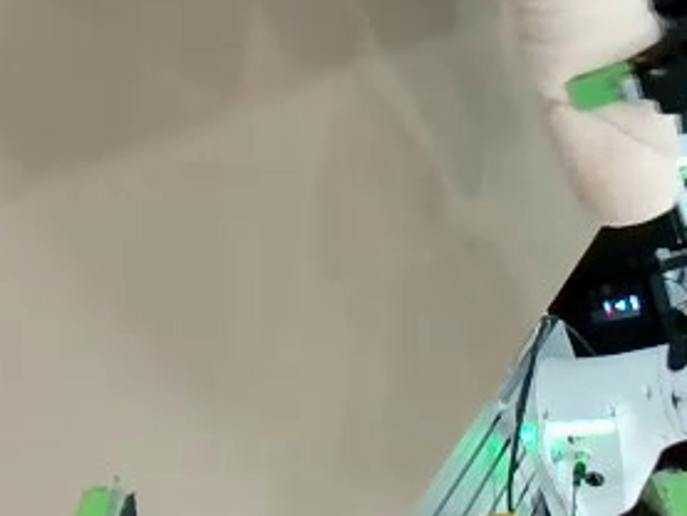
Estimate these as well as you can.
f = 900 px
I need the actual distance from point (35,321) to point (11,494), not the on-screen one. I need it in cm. Around 6.0 cm, point to point.
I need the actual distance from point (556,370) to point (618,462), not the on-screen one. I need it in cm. Around 12.8 cm, point to point.
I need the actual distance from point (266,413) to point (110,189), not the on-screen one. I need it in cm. Around 11.7 cm, point to point.
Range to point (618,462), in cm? Roughly 94.4 cm.
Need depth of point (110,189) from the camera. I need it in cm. Depth: 33.7 cm.
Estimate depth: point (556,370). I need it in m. The camera is 1.001 m from point (556,370).
